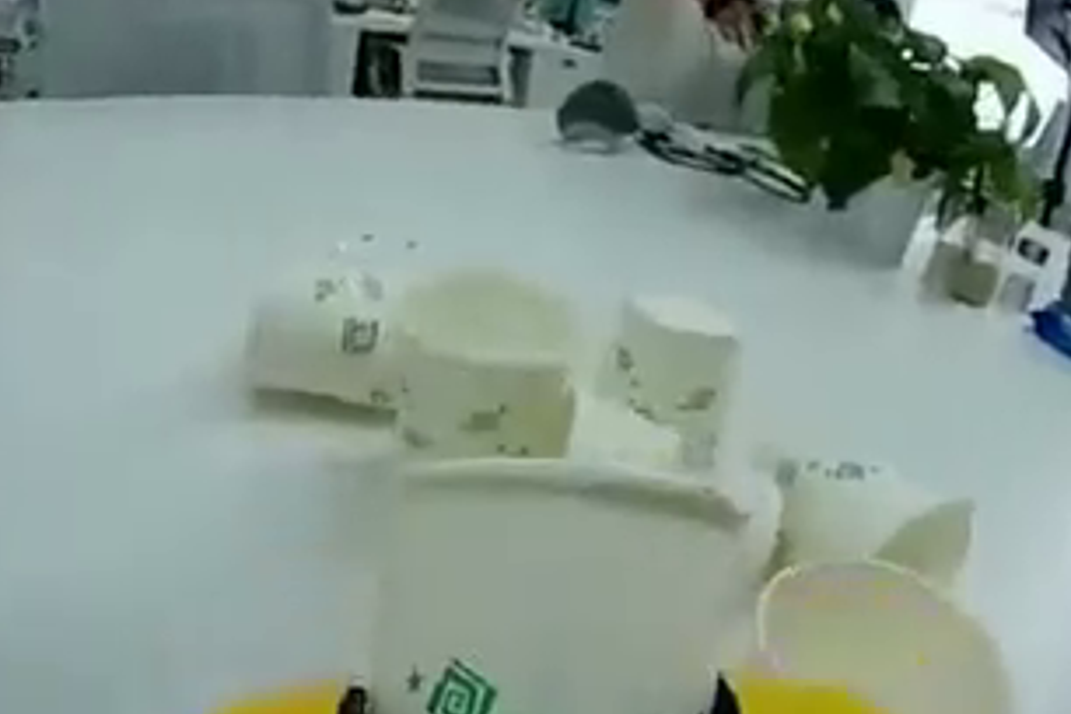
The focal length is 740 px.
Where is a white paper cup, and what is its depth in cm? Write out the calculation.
Pixel: (320, 334)
Edge pixels: (317, 394), (335, 266)
Apparent size = √((335 − 317)² + (394 − 266)²) = 129 px
Actual size ≈ 5.8 cm
Distance from the camera = focal length × actual size ÷ apparent size = 740 × 5.8 ÷ 129 = 33.3 cm
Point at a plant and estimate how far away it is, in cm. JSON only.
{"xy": [873, 99], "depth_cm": 68.9}
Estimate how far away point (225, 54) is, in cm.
94.3
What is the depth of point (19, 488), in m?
0.243
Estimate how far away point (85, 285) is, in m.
0.399
